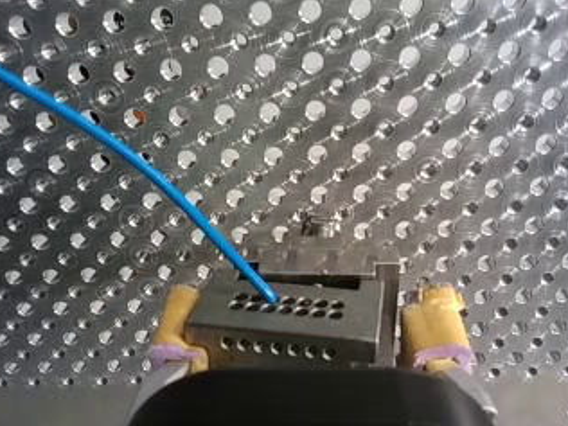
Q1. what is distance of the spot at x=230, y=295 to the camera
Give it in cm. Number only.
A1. 15.6

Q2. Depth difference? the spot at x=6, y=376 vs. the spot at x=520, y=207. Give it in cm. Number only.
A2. 6.7

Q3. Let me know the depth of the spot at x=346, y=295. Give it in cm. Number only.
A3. 14.9

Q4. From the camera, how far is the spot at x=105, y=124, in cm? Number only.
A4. 24.8

